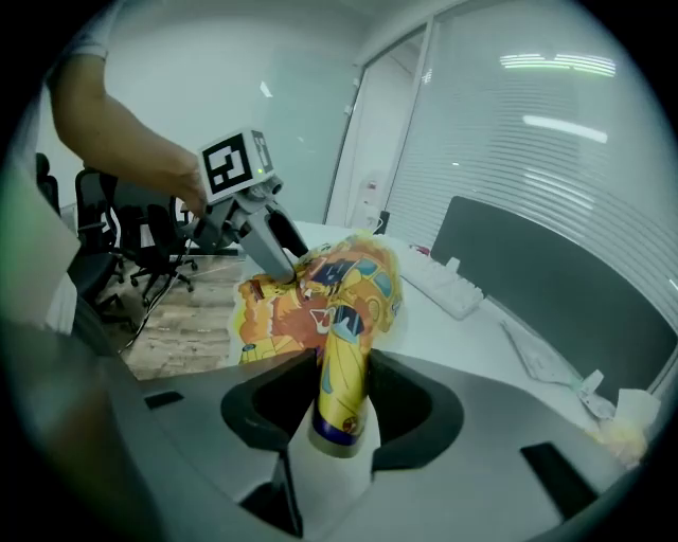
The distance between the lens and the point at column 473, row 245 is 42 cm.
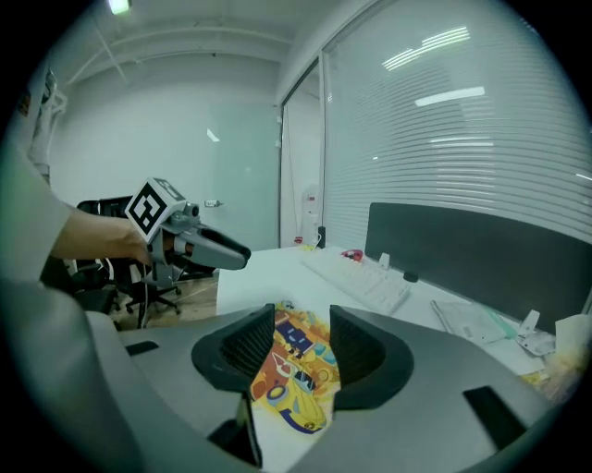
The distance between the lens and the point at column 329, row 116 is 73 cm.
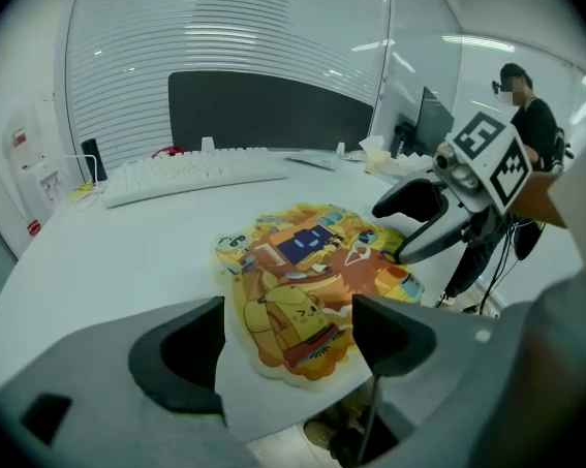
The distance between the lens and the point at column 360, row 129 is 61 cm.
